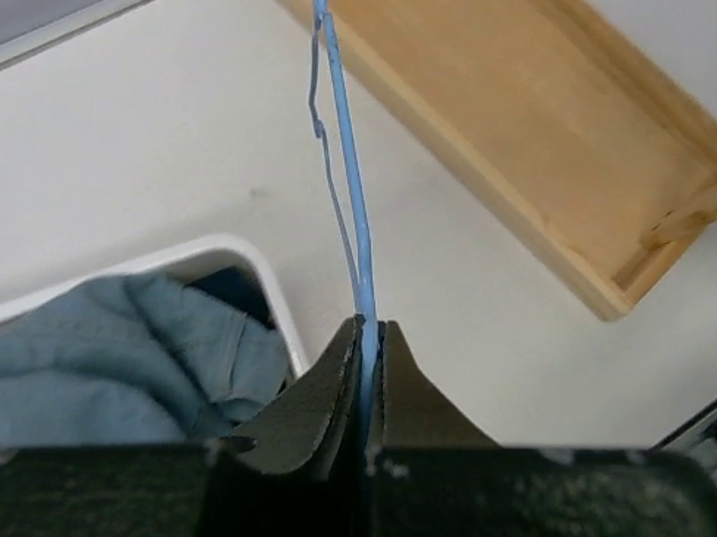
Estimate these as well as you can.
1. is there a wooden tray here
Yes
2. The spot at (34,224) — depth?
23.9 inches
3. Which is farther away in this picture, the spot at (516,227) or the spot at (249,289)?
The spot at (516,227)
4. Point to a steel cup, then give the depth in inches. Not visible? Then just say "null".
null
